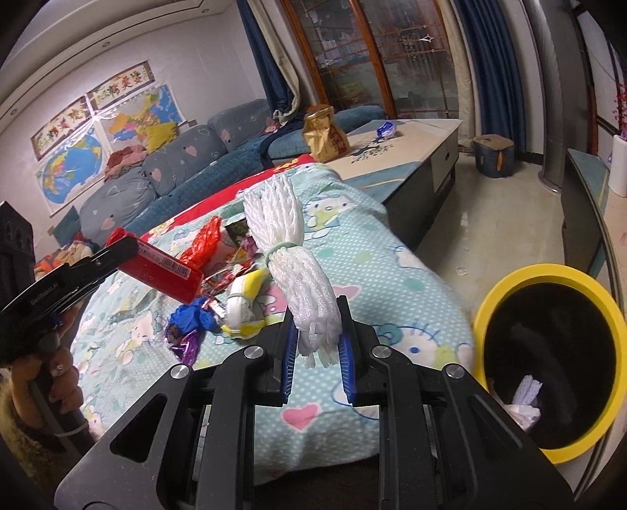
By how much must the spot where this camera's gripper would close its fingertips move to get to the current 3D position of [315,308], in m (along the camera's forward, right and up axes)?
(-0.033, 0.000, 0.013)

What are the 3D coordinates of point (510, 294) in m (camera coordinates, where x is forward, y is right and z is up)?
(0.233, 0.256, -0.057)

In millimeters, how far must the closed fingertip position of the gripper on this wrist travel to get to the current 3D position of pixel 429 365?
112

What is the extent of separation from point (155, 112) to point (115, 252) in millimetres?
3080

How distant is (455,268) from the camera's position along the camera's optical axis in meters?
0.88

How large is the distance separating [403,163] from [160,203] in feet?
6.25

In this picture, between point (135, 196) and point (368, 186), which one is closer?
point (368, 186)

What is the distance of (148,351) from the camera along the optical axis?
0.848 ft

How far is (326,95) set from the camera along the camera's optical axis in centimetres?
241.5

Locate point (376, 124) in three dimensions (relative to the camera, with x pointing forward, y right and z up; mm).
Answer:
(1455, 429, 856)

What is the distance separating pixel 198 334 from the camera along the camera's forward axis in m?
0.26

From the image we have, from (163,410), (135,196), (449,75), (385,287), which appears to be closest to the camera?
(163,410)

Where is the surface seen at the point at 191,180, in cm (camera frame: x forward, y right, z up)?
(196.1, -111.5, 63.6)

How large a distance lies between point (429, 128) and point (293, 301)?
1.39 metres

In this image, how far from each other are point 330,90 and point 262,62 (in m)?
0.88

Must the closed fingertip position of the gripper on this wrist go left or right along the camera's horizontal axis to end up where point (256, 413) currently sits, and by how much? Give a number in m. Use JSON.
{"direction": "left", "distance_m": 0.050}

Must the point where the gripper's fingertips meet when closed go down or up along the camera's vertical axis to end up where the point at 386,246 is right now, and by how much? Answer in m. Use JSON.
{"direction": "up", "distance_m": 0.041}

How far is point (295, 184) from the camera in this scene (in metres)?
0.51

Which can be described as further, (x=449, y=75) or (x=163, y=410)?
(x=449, y=75)

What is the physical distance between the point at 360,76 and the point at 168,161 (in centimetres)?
222.8

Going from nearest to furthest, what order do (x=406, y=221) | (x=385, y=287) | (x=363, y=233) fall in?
(x=385, y=287)
(x=363, y=233)
(x=406, y=221)

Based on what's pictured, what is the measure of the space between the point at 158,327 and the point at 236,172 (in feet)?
6.47

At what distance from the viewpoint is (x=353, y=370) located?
69 mm

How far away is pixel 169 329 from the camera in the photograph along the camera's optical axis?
0.839ft

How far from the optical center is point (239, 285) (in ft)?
0.86

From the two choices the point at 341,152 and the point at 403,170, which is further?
the point at 341,152

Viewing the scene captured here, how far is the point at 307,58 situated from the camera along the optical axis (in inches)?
83.30
